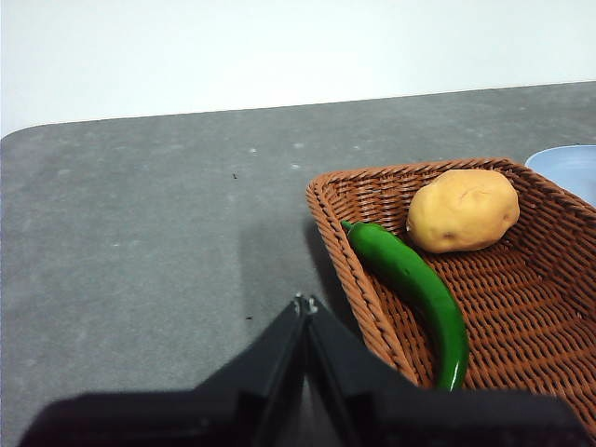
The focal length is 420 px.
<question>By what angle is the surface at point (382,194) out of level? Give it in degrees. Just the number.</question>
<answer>72</answer>
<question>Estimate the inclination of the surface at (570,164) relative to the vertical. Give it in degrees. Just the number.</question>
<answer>60</answer>
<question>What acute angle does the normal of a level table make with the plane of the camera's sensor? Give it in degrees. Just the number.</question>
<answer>32</answer>
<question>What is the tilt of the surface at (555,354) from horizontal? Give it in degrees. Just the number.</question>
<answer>1</answer>
